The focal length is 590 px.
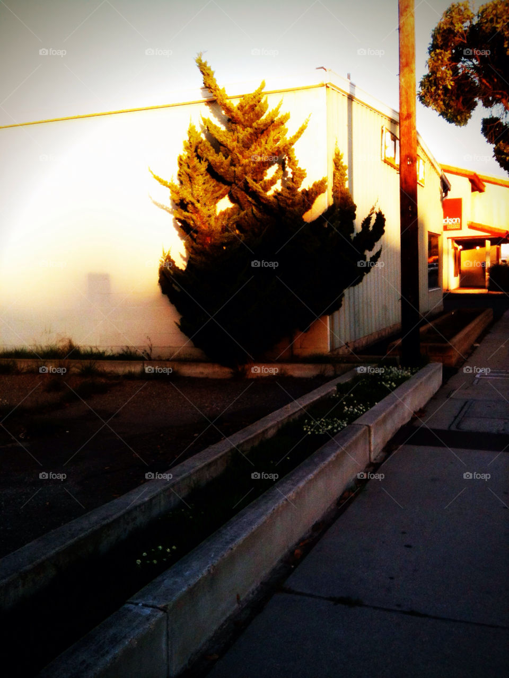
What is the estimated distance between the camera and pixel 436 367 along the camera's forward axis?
28.8 ft

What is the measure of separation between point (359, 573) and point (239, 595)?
0.79 metres

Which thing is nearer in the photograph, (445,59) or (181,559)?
(181,559)

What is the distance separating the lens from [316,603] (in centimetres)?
328

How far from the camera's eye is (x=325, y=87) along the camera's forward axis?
9.82 m

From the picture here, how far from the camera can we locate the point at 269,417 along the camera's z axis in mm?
6184

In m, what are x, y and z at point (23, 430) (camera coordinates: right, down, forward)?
(-2.62, 1.04, 6.65)

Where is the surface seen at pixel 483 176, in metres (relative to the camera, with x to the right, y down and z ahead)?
(13.80, -9.78, 35.31)

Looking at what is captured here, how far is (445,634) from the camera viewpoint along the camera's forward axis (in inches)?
116

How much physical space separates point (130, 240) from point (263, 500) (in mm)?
8301

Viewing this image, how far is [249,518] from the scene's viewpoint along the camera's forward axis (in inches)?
138

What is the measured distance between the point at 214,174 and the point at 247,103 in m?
1.19

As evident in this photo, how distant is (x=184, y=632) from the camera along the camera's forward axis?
9.00 ft

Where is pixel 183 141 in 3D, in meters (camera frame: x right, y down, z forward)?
(-1.15, -3.23, 9.55)

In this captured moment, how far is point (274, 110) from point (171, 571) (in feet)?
25.0

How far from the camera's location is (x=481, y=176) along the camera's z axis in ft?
115

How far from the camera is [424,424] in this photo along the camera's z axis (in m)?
6.93

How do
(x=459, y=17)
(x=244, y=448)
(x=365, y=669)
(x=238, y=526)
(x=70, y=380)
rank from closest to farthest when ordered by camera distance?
(x=365, y=669) → (x=238, y=526) → (x=244, y=448) → (x=70, y=380) → (x=459, y=17)

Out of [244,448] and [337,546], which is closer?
[337,546]

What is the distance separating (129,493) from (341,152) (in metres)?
8.20

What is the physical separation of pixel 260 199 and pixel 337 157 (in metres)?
1.36

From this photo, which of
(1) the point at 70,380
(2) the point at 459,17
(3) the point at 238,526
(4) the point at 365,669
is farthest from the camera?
(2) the point at 459,17

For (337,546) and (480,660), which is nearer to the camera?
(480,660)
